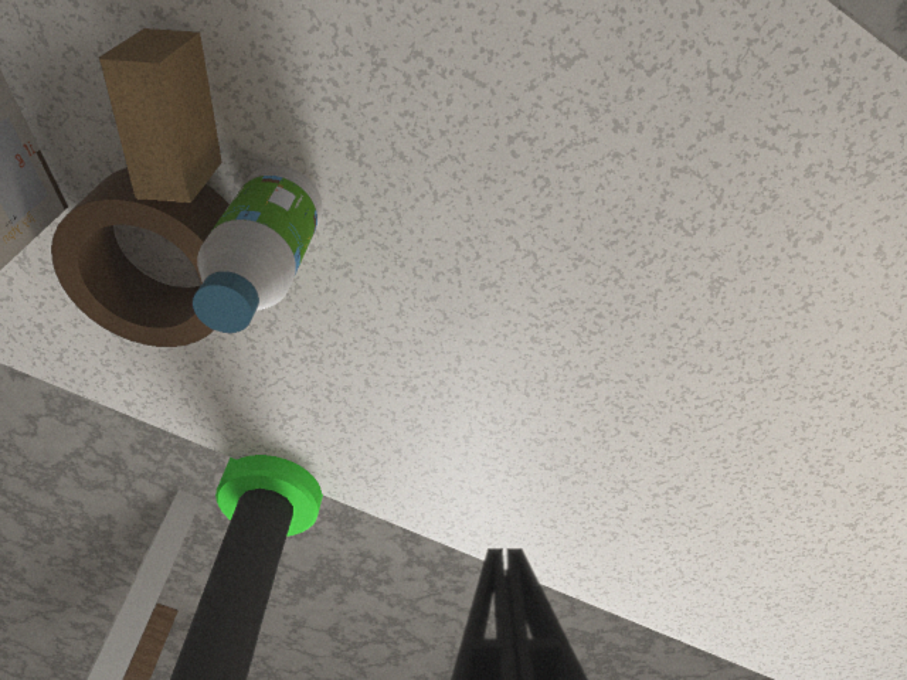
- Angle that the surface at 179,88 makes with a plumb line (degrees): 0
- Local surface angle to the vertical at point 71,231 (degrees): 90
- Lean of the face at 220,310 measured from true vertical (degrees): 90
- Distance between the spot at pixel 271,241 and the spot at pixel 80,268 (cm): 15
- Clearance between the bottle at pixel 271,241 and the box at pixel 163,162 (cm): 2
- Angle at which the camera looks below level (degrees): 52
